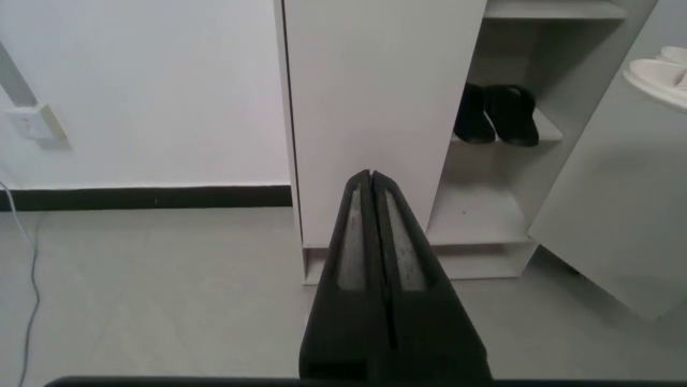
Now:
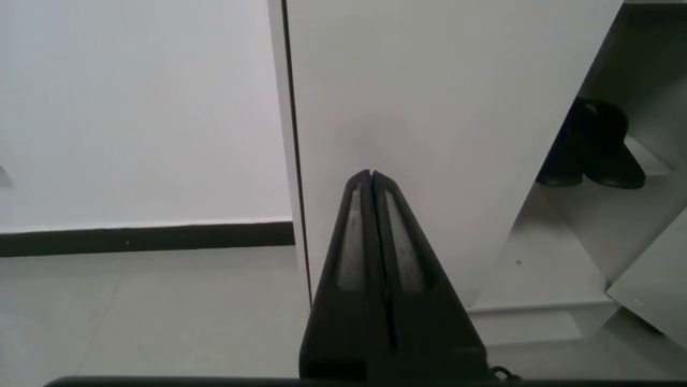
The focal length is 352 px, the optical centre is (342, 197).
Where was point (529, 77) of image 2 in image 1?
[436, 62]
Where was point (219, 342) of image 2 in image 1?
[232, 273]
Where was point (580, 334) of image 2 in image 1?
[514, 271]
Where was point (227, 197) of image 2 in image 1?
[238, 162]
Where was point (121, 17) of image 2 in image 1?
[168, 20]
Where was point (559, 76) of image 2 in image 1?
[455, 62]
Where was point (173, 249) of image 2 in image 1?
[193, 207]
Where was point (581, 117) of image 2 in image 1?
[504, 98]
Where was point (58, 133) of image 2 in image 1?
[112, 107]
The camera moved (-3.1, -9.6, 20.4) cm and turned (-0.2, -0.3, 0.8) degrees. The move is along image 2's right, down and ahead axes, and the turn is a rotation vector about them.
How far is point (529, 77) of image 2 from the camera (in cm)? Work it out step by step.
Same point in image 1: (436, 62)
Lens distortion: small
Corrected for the turn = (436, 62) rotated by (0.2, 0.3, -0.8) degrees = (436, 59)
Parallax in x = 436 - 529 = -93 px
Pixels from centre = 436 - 342 = 94 px
Depth = (focal length * move right - pixels from centre * move ahead) / parallax = (352 * (-3.1) - 94 * 20.4) / (-93) = (-1091.2 - 1917.6) / (-93) = -3008.8 / (-93) = 32.4 cm
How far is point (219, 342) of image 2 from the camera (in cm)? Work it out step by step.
Same point in image 1: (232, 273)
Lens distortion: small
Corrected for the turn = (232, 273) rotated by (0.2, 0.3, -0.8) degrees = (235, 273)
Parallax in y = 273 - 342 = -69 px
Pixels from centre = 273 - 197 = 76 px
Depth = (focal length * move down - pixels from centre * move ahead) / parallax = (352 * (-9.6) - 76 * 20.4) / (-69) = (-3379.2 - 1550.4) / (-69) = -4929.6 / (-69) = 71.4 cm
